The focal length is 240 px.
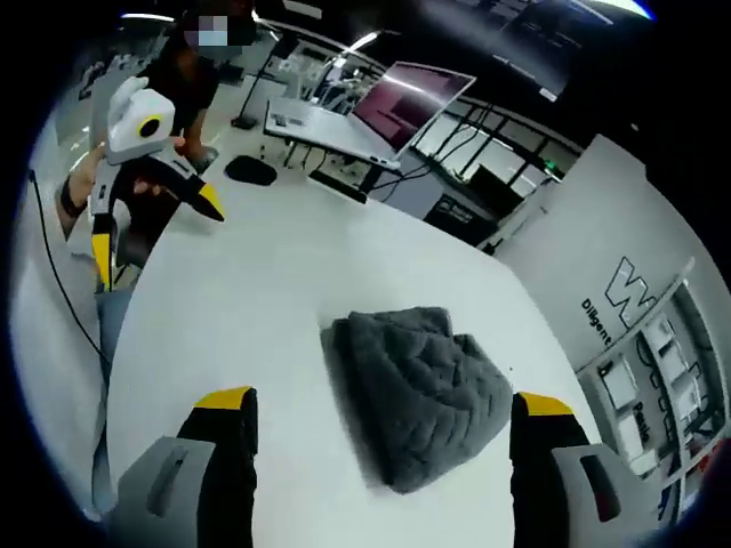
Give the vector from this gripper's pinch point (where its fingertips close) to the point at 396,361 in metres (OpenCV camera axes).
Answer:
(0.006, 0.015, 0.085)

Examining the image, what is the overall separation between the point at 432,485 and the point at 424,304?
283mm

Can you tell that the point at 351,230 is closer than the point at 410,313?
No

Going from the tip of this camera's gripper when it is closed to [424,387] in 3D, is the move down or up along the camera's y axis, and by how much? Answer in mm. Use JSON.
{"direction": "down", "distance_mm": 34}

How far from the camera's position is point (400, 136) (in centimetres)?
40.2

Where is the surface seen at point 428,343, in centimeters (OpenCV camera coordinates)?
(5.2, 6.0, 23.6)

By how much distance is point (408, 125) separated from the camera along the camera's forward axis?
39.1 centimetres

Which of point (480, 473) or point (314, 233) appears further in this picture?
point (314, 233)

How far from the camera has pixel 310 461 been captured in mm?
153

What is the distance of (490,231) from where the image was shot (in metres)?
2.414

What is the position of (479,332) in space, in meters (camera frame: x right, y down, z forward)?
(0.201, 0.096, 0.443)

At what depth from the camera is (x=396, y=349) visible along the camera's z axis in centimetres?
21.8

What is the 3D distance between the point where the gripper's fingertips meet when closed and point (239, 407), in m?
0.084

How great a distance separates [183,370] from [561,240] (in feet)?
9.297

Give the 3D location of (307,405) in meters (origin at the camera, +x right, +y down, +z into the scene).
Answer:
(-0.061, 0.108, 0.189)

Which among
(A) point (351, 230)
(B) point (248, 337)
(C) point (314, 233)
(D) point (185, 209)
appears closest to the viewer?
(B) point (248, 337)

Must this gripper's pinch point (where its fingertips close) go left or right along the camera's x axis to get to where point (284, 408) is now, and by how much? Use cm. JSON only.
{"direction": "left", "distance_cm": 9.0}

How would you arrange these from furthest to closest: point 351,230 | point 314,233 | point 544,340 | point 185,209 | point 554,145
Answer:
point 554,145, point 544,340, point 351,230, point 314,233, point 185,209

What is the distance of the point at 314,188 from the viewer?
47.0 cm

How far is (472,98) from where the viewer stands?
379.8 centimetres

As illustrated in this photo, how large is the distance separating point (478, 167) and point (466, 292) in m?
4.204

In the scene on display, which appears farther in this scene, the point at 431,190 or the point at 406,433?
the point at 431,190

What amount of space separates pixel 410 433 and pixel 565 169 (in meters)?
3.864

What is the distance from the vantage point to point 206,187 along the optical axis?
208mm

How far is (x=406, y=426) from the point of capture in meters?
0.161

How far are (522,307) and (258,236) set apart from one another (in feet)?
2.676

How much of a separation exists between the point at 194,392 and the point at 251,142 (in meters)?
3.061
